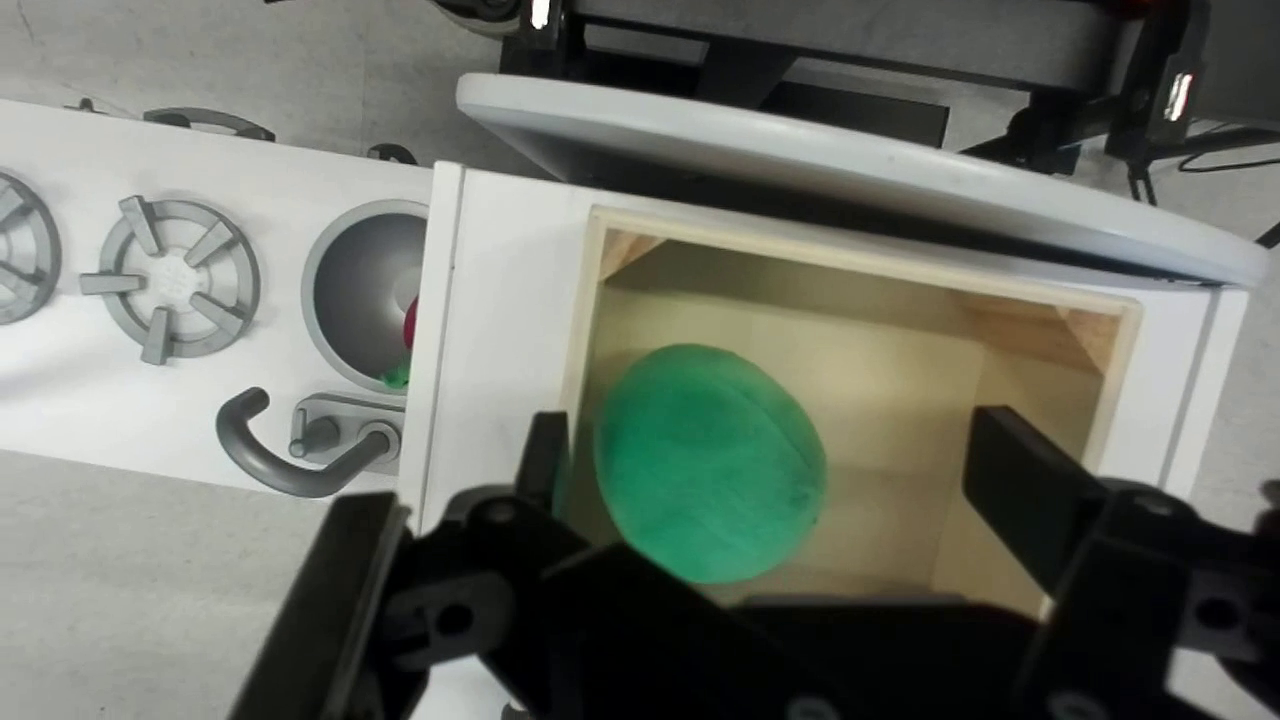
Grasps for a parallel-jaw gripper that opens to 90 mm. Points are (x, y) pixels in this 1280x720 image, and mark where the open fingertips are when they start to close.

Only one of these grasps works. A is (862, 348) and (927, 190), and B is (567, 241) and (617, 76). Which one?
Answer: A

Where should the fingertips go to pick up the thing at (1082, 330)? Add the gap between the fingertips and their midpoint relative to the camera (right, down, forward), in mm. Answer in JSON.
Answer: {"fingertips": [[826, 308], [846, 210]], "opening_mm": 28, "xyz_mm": [56, -28, 206]}

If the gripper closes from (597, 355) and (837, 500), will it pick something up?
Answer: No

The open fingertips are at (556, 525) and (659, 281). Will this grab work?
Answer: No

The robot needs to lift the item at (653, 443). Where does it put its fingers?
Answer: [[669, 566], [763, 318]]

